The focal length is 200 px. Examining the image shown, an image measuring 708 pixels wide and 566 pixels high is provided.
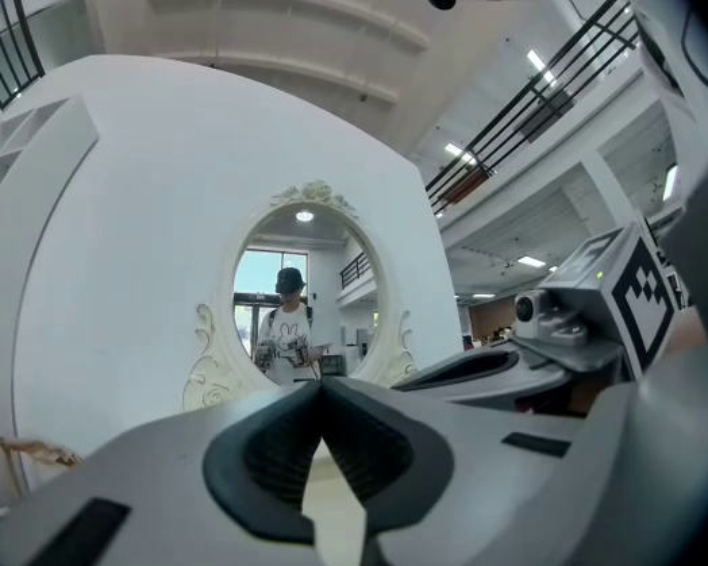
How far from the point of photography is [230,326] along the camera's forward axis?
1.396 feet

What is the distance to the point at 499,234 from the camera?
3138mm

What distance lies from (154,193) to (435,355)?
1.13 m

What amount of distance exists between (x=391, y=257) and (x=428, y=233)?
1.202ft

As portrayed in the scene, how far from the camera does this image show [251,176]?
60.5cm

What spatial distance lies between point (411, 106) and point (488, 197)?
2.93 metres

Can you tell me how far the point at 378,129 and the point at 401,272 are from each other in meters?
5.33

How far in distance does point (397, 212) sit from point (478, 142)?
326.8cm

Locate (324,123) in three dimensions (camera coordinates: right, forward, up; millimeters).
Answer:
(-128, 907, 851)

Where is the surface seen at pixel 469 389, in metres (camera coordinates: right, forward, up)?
(0.062, 0.096, -0.055)

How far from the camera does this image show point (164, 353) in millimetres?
362

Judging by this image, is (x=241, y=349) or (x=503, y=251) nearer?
(x=241, y=349)

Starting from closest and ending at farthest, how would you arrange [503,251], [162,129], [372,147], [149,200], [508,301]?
[149,200] < [162,129] < [372,147] < [503,251] < [508,301]

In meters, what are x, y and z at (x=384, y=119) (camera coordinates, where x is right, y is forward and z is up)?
(0.869, 4.197, 3.966)

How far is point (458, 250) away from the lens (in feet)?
11.90

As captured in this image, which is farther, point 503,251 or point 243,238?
point 503,251

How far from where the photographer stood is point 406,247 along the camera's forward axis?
816 millimetres

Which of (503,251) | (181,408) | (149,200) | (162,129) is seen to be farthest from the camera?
(503,251)

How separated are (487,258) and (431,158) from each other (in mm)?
2682

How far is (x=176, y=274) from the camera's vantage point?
16.56 inches

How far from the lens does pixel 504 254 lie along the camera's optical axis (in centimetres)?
416.9

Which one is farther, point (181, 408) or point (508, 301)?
point (508, 301)

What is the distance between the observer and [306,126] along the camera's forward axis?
0.83 m
